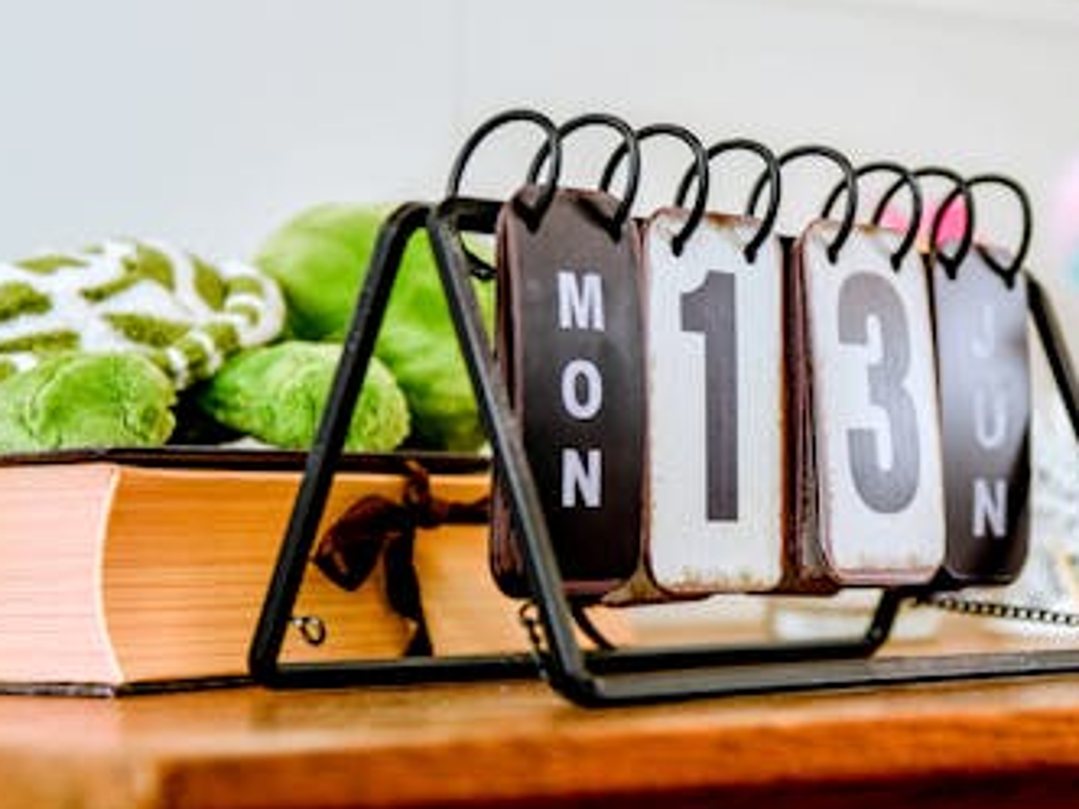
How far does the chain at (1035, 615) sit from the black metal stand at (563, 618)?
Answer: Around 19.2 cm
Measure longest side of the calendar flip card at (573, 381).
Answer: Around 10.8 cm
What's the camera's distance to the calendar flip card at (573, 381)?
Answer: Around 108.4 cm
